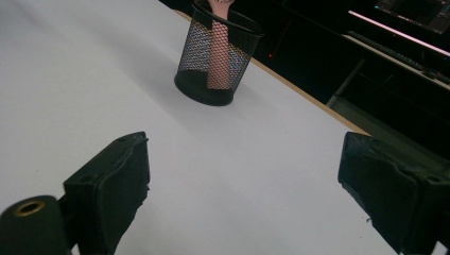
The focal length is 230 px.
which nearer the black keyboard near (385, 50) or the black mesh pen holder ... The black mesh pen holder.
